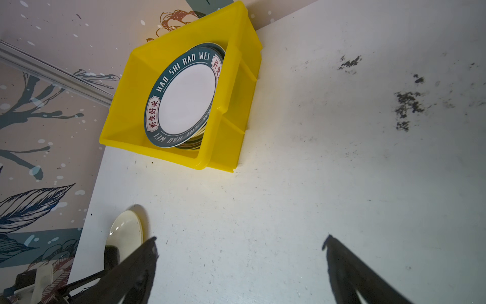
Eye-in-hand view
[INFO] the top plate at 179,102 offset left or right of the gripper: 11.0 cm left
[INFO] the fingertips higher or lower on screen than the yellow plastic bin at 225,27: lower
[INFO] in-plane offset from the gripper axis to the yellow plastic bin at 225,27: 2.5 cm left; 13.0 cm up
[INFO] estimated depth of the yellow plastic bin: 29.5 cm
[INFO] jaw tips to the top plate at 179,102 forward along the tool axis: 25.3 cm
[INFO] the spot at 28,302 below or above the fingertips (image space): below
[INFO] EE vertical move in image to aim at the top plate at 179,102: up
